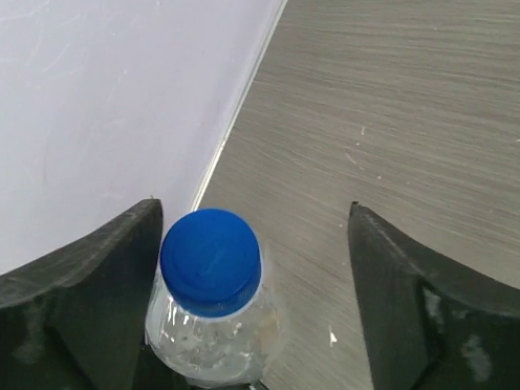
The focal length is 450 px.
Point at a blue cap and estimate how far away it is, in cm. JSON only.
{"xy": [211, 259], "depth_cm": 12.6}
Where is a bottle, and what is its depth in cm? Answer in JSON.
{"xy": [192, 296], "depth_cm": 12.2}
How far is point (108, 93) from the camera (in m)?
0.68
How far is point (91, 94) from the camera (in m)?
0.67
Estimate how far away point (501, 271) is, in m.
0.41
